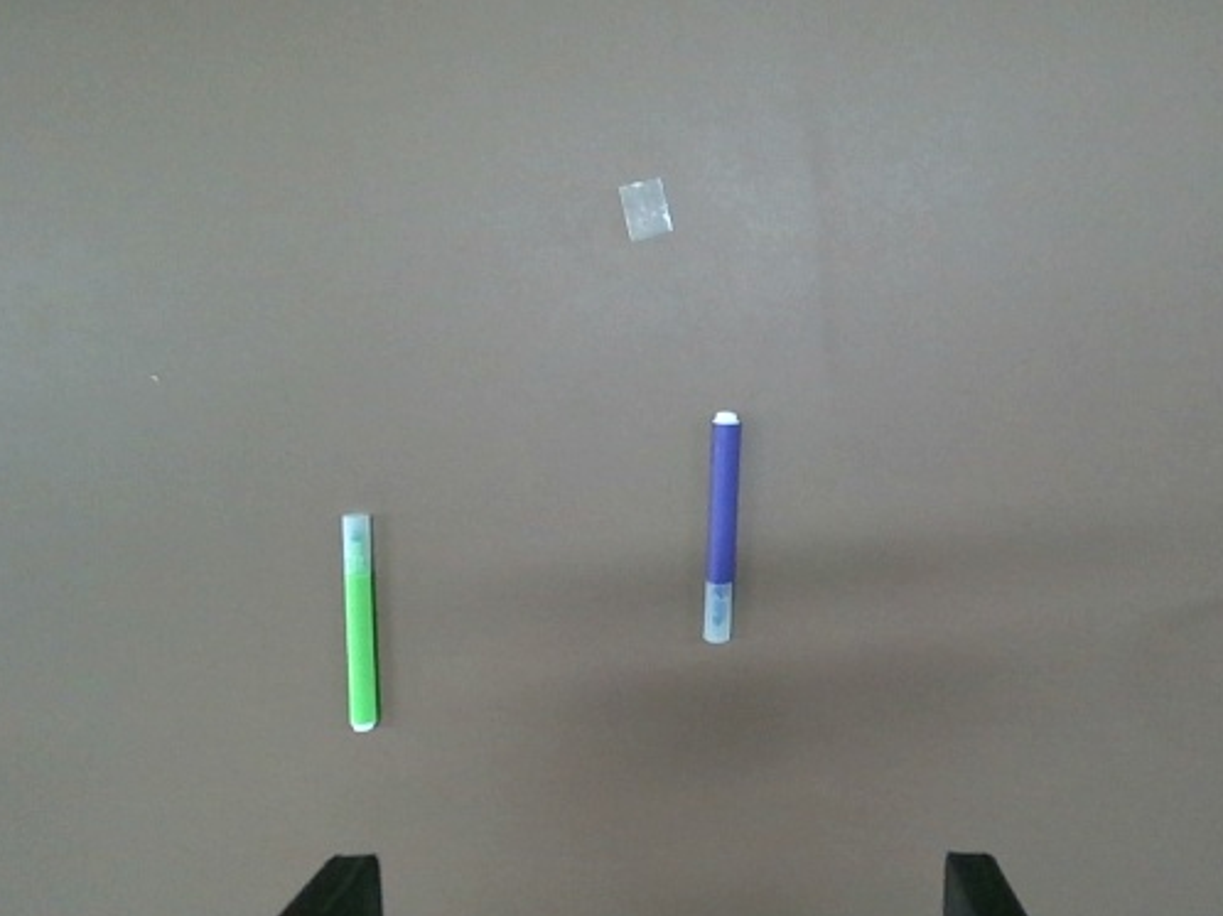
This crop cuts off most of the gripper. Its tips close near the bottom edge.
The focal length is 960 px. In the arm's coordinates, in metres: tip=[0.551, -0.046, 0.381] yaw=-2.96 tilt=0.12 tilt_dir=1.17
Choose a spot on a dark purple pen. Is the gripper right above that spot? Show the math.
Dark purple pen: pixel (718, 529)
Where the gripper would land: (751, 498)
Error right in the picture ≈ -0.018 m
Error up in the picture ≈ -0.017 m
Picture right, in the arm's axes = (cos(yaw), sin(yaw)) = (cos(-2.96), sin(-2.96)) = (-0.984, -0.181)
Picture up, in the arm's axes = (-sin(yaw), cos(yaw)) = (0.181, -0.984)
Move = error right * picture right + error up * picture up = -0.018 * (-0.984, -0.181) + (-0.017) * (0.181, -0.984) = (0.015, 0.020) m
New position = tip + move = (0.551, -0.046) + (0.015, 0.020) = (0.566, -0.026) m
Distance to move = sqrt(0.015^2 + 0.020^2) = 0.025 m
Lined up (within 0.02 m)? 0.025 >= 0.02, so no
